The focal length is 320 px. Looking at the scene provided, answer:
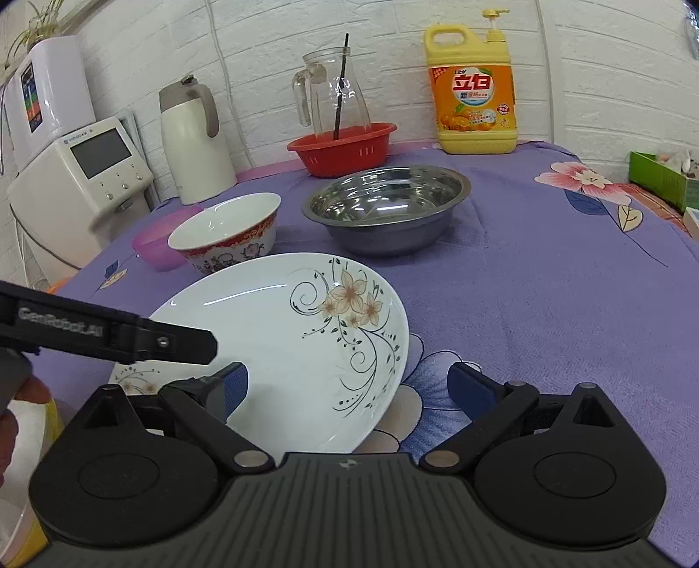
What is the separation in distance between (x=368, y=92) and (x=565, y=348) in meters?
0.583

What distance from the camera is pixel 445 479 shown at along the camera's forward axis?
0.164ft

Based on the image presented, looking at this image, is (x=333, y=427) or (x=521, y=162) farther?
(x=521, y=162)

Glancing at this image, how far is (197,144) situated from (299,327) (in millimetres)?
514

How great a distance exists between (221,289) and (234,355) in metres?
0.053

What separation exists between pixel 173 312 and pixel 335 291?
0.115 meters

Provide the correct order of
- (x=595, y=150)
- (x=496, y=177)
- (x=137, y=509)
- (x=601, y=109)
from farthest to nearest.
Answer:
(x=595, y=150) → (x=601, y=109) → (x=496, y=177) → (x=137, y=509)

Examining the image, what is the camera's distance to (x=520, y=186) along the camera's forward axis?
334mm

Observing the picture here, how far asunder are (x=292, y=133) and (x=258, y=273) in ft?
1.659

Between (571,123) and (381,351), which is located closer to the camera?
(381,351)

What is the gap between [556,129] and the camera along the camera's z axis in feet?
1.695

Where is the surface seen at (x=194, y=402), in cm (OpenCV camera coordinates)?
(-4.1, 3.1, 7.6)

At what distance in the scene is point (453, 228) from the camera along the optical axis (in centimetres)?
28.2

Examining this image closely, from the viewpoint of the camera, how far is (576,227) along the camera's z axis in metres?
0.240

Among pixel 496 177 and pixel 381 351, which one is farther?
pixel 496 177

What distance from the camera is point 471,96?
43.5 cm

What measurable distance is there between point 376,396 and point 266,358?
3.22 inches

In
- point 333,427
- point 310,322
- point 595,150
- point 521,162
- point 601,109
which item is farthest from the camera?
point 595,150

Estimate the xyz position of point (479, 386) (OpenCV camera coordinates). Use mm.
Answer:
(44, 35, 100)

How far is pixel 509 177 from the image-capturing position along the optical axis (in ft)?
1.212

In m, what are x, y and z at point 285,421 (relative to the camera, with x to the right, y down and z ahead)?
(-0.032, 0.068, 0.150)

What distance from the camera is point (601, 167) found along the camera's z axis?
538 mm

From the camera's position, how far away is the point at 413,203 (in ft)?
0.944
